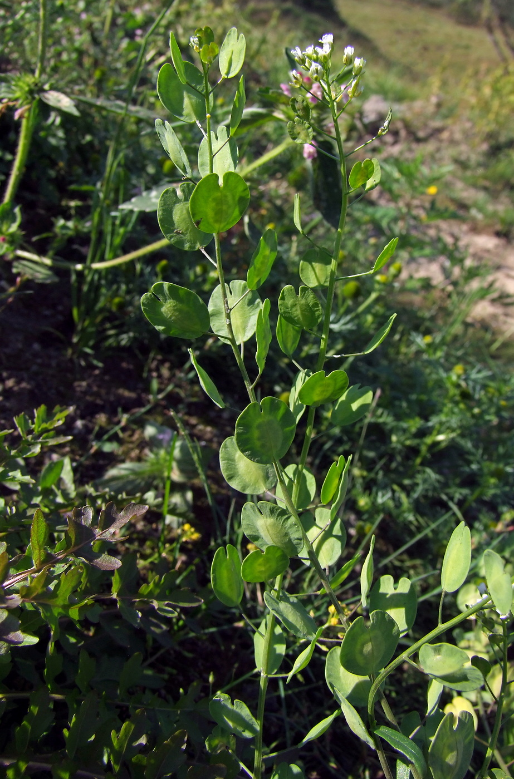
**Can you tell how far the white flower cluster at (322, 62) is from the camera in centimeters? Roughly is fine. Answer in a sentence.**
The camera sees the white flower cluster at (322, 62) at a depth of 15 cm.

